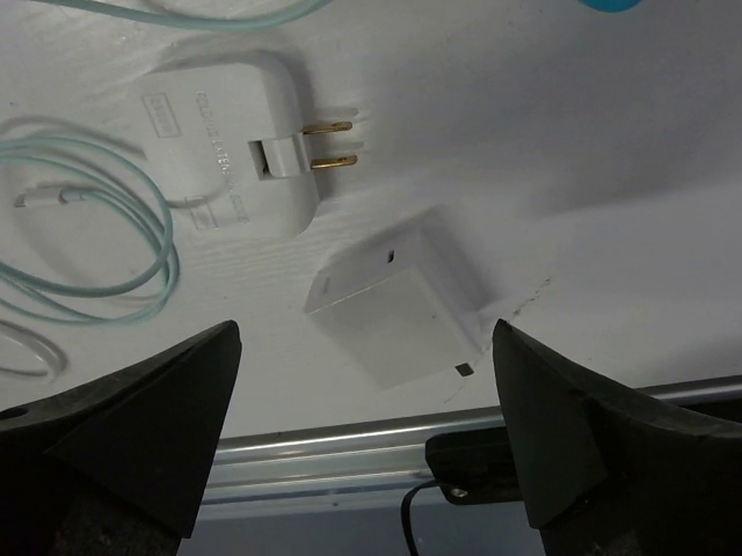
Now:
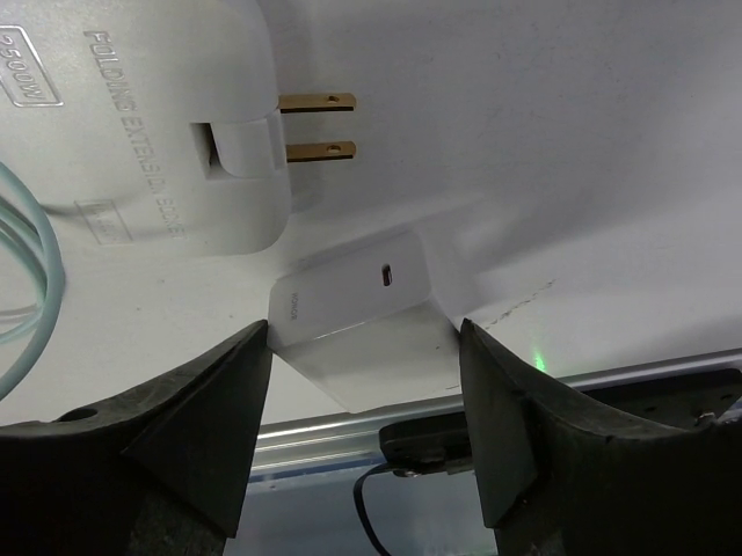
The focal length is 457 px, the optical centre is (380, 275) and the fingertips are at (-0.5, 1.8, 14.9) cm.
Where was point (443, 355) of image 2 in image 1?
[441, 326]
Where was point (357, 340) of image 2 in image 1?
[369, 306]
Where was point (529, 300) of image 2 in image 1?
[533, 298]
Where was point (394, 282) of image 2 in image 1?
[394, 259]
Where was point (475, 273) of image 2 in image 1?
[477, 268]
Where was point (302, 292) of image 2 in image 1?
[332, 276]
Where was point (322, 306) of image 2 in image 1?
[344, 282]
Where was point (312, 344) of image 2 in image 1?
[332, 308]
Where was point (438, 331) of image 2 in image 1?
[431, 300]
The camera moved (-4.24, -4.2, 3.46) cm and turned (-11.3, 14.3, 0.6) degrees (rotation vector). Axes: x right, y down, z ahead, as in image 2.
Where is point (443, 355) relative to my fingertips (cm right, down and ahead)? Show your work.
Same point in image 1: (441, 326)
Lens distortion: small
Without the rotation = (441, 326) rotated by (11.3, -14.3, -0.6) degrees = (326, 235)
Shift in y = 235 - 355 = -120 px
Pixels from centre = 235 - 275 = -40 px
Depth = (focal length * move down - pixels from centre * move ahead) / shift = (457 * (-4.2) - (-40) * 3.46) / (-120) = (-1919.4 - (-138.4)) / (-120) = -1781 / (-120) = 14.8 cm
Right of the camera = (x - centre x) * depth / focal length = (443 - 380) * 14.8 / 457 = 2.0 cm
Down from the camera = (y - centre y) * depth / focal length = (355 - 275) * 14.8 / 457 = 2.6 cm
Offset = (right, down, depth) - fingertips = (2.0, 2.6, 14.8) - (-0.5, 1.8, 14.9) = (2.5, 0.8, -0.1) cm
Would closing now pinch that exact spot? maybe
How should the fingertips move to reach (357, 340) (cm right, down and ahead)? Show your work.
Same point in image 1: (369, 306)
Lens distortion: small
Without the rotation = (369, 306) rotated by (11.3, -14.3, -0.6) degrees = (251, 215)
Shift in y = 215 - 340 = -125 px
Pixels from centre = 215 - 275 = -60 px
Depth = (focal length * move down - pixels from centre * move ahead) / shift = (457 * (-4.2) - (-60) * 3.46) / (-125) = (-1919.4 - (-207.6)) / (-125) = -1711.8 / (-125) = 13.7 cm
Right of the camera = (x - centre x) * depth / focal length = (357 - 380) * 13.7 / 457 = -0.7 cm
Down from the camera = (y - centre y) * depth / focal length = (340 - 275) * 13.7 / 457 = 1.9 cm
Offset = (right, down, depth) - fingertips = (-0.7, 1.9, 13.7) - (-0.5, 1.8, 14.9) = (-0.2, 0.1, -1.2) cm
Would closing now pinch that exact spot? yes
